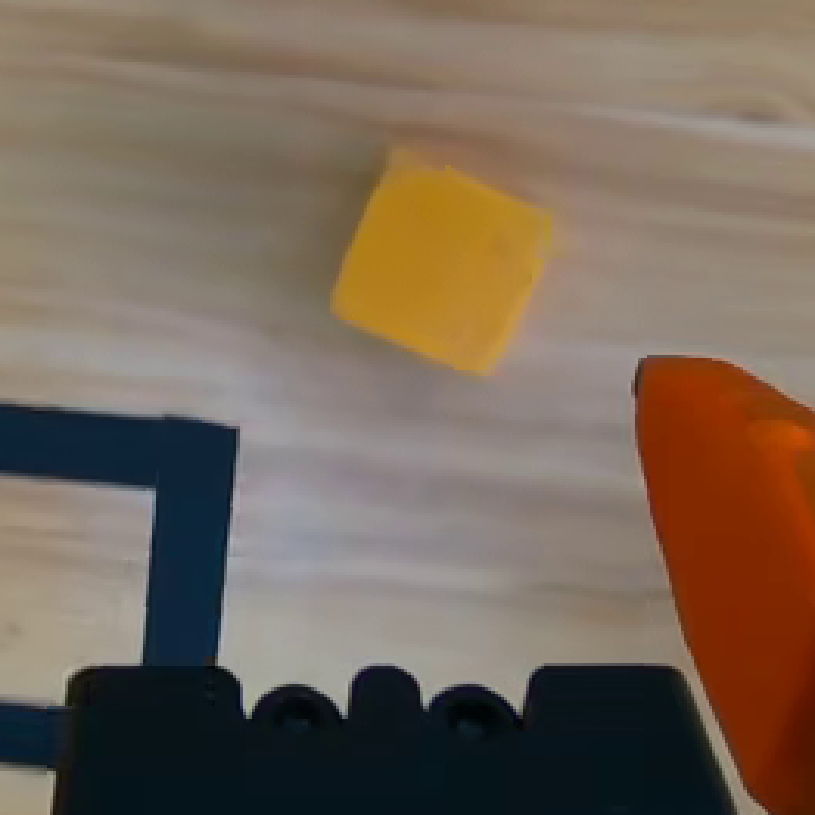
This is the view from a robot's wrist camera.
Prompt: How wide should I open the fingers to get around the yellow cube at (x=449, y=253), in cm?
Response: 4.1 centimeters

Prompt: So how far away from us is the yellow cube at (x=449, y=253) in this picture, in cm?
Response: 27.6 centimeters

